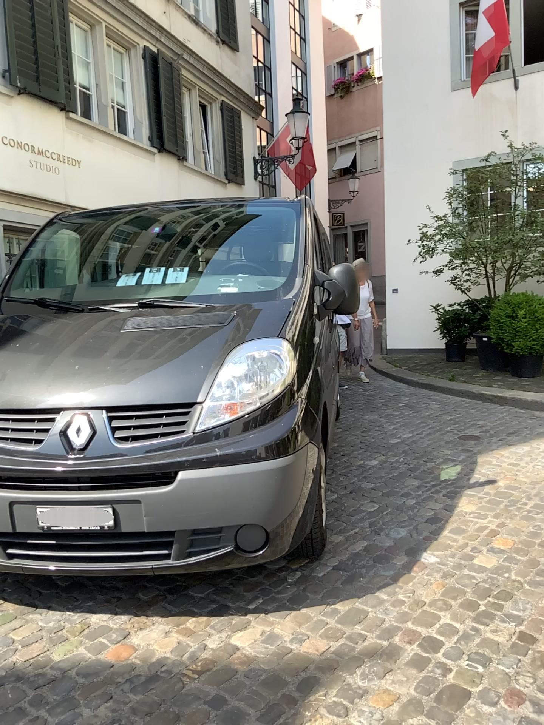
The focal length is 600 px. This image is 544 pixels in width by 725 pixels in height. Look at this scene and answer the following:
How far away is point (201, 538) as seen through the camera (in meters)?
2.38

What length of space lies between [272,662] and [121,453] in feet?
3.11

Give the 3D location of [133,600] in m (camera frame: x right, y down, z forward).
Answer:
(-0.61, 1.05, 2.63)

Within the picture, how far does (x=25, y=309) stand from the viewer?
314 centimetres

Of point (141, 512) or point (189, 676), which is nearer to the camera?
point (189, 676)

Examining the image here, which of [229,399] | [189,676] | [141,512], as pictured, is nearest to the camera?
[189,676]

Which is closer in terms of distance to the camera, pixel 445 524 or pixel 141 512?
pixel 141 512

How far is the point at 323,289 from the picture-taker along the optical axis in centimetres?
321

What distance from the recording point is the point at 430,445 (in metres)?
4.82

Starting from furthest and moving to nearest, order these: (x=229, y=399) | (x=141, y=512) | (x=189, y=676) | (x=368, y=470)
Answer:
(x=368, y=470), (x=229, y=399), (x=141, y=512), (x=189, y=676)

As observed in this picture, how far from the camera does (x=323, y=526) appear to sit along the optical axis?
9.86ft

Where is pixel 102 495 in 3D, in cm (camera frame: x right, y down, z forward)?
(-68, 54, 240)

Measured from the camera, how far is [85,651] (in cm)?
227

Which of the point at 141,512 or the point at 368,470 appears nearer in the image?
the point at 141,512

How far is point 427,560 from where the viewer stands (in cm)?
288

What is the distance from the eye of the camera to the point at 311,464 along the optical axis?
8.20 feet

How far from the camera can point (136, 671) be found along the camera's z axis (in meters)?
2.13

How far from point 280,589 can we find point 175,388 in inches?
39.4

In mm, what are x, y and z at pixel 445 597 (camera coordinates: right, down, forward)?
(724, 1000, 2541)

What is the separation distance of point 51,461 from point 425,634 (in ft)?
5.23

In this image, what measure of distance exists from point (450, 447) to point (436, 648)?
2.69 m

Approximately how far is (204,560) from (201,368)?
830 mm

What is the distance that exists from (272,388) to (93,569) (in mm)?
1047
